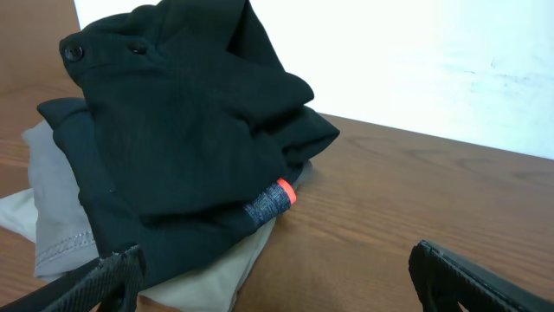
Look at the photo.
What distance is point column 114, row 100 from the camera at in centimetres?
About 18 cm from the camera.
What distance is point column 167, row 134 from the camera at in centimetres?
About 18 cm from the camera.
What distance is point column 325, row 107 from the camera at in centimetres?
About 61 cm from the camera.
